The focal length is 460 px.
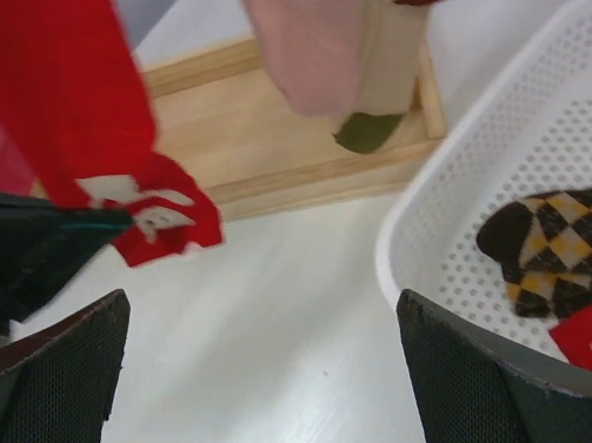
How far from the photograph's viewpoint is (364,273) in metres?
0.437

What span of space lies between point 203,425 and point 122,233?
229 millimetres

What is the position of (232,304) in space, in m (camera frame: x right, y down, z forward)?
(-0.065, 0.085, 0.462)

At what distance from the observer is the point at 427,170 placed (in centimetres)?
36.7

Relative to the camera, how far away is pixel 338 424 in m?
0.381

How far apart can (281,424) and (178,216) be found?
0.221m

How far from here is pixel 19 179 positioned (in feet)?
1.913

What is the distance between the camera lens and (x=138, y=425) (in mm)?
431

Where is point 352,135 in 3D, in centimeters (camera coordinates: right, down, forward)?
(5.0, -7.7, 42.0)

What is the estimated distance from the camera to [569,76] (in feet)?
1.462

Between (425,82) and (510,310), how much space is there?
22.4cm

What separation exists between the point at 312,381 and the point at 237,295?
117 mm

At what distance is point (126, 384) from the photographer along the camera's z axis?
0.455m

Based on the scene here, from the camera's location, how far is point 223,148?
55.9 centimetres

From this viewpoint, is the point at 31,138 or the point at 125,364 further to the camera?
the point at 125,364

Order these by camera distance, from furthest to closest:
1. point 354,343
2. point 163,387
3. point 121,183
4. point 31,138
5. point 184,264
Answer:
point 184,264 → point 163,387 → point 354,343 → point 121,183 → point 31,138

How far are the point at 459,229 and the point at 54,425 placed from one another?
0.387 m

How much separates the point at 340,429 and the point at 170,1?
0.773m

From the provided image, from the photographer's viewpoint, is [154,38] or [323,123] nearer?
[323,123]

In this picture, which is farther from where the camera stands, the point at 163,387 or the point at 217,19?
the point at 217,19

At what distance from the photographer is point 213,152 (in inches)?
22.07

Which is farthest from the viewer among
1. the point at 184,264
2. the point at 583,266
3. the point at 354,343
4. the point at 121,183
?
the point at 184,264

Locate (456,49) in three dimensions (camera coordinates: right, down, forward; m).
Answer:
(0.178, -0.191, 0.528)
